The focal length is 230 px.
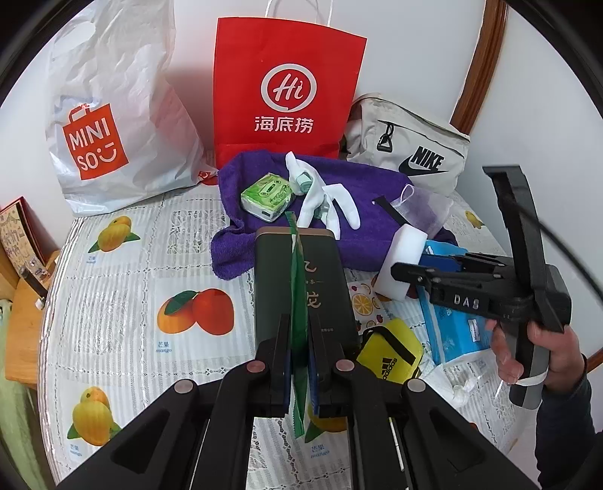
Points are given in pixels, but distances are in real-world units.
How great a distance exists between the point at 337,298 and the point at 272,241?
0.252ft

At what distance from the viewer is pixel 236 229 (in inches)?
9.08

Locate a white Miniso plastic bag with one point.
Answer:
(113, 113)

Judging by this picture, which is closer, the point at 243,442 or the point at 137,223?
the point at 243,442

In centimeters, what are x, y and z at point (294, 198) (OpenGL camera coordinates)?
(-0.5, 9.2, -33.0)

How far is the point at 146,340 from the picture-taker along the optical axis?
0.185m

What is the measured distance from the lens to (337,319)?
0.172 m

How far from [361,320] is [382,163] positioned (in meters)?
0.330

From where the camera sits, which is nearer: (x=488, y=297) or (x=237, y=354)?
(x=488, y=297)

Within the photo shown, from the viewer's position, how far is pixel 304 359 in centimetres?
10.1

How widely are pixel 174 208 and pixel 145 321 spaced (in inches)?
6.85

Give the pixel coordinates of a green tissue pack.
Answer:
(268, 195)

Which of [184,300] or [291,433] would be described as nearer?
[291,433]

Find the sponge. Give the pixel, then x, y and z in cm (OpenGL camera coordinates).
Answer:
(403, 260), at (10.6, 0.1, -21.5)

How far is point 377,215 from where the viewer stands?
361 millimetres

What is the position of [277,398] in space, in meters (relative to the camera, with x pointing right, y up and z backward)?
(-0.006, -0.042, -0.062)

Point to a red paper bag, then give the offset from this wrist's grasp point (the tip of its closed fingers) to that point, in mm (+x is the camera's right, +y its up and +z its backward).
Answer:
(286, 87), offset (-16, 297, -145)

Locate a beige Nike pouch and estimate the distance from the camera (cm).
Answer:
(411, 147), 39.2 cm

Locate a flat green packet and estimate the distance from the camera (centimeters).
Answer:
[299, 320], 10.2 centimeters

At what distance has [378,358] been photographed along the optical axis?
0.195 meters

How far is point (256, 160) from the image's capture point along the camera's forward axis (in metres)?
0.349

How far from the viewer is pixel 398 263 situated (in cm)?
21.4

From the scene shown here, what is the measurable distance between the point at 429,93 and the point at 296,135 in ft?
1.531
